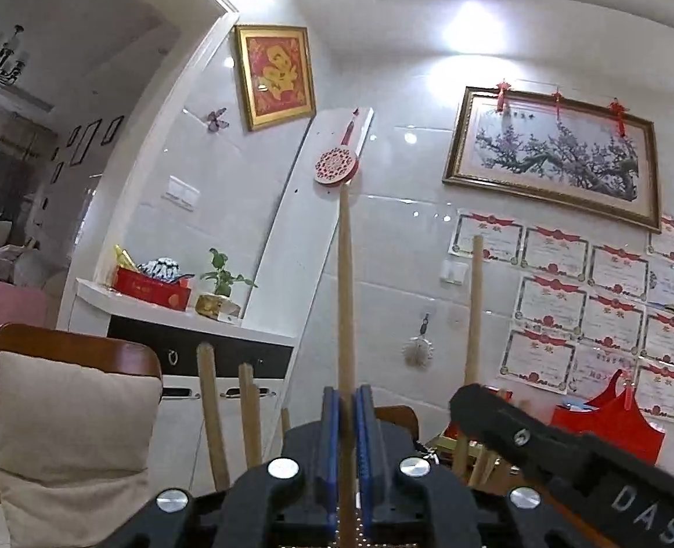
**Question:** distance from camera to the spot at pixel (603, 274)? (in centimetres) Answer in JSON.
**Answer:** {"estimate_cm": 109}

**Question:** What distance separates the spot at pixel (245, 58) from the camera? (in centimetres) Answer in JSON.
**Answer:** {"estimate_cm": 134}

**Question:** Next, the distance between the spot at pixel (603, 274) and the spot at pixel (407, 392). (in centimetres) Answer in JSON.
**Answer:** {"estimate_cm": 90}

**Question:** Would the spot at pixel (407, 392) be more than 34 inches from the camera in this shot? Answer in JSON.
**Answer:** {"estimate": true}

